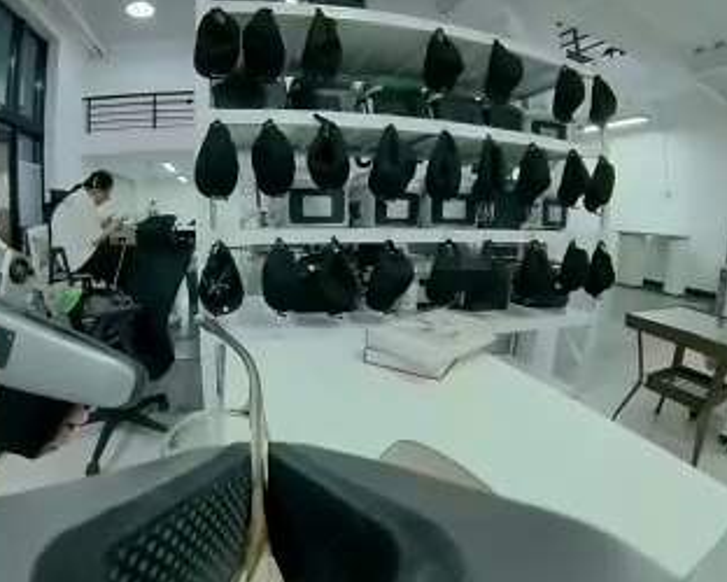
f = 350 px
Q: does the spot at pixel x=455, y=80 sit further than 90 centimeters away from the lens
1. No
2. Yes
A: 2.
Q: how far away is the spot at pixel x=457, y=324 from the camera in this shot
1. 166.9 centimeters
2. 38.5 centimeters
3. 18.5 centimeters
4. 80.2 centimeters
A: 4.
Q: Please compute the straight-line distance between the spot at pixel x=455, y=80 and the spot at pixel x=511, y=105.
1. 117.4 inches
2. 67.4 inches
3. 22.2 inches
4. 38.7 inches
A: 3.
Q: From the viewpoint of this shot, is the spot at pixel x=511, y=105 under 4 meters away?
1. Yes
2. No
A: 1.
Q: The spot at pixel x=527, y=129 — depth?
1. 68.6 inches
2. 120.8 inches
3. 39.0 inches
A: 1.
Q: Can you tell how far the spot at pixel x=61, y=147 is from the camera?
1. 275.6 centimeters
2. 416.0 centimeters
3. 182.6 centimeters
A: 2.
